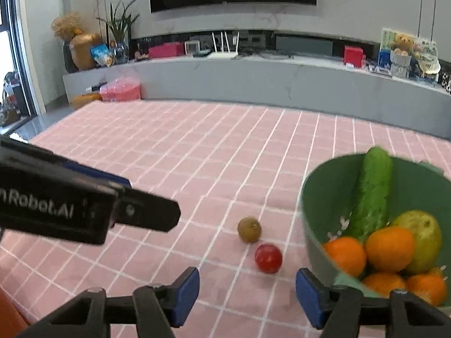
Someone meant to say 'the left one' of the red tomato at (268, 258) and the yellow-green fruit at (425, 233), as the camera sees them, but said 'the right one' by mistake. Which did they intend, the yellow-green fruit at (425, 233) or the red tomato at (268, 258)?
the red tomato
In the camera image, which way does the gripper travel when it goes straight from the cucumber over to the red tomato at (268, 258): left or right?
left
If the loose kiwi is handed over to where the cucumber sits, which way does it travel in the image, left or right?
right
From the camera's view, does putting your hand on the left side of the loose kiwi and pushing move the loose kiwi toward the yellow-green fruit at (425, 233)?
yes
